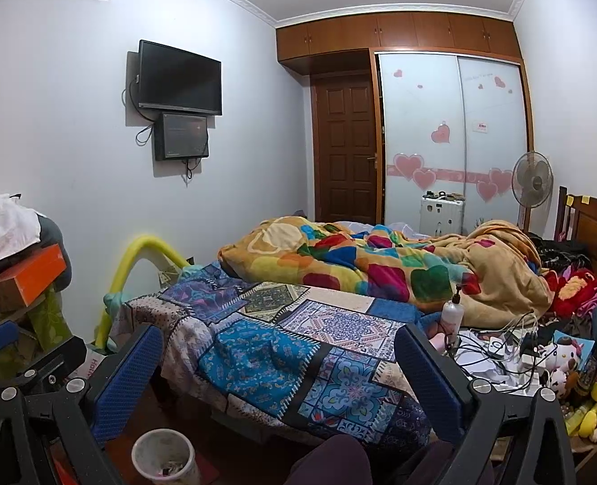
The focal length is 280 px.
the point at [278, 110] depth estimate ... 2.66 m
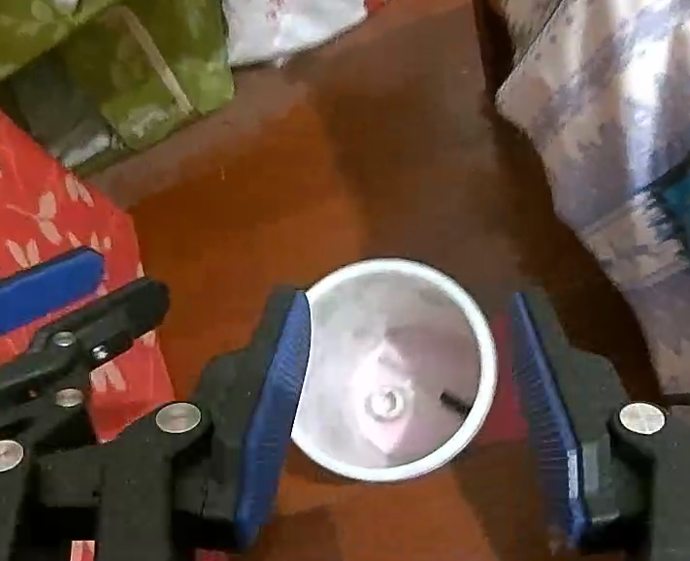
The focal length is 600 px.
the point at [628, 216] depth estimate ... 0.29 m
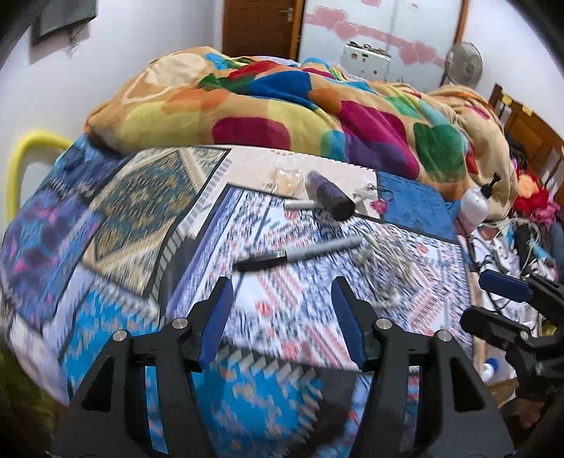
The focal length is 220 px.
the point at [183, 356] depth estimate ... 0.06 m
